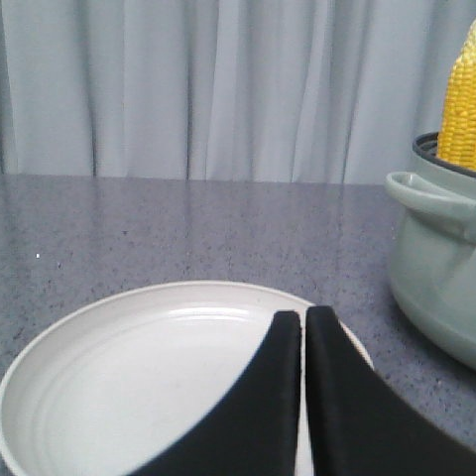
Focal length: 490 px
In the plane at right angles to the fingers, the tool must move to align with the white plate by 10.4 centimeters left and 12.1 centimeters down.
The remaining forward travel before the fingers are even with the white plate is 13.2 centimeters.
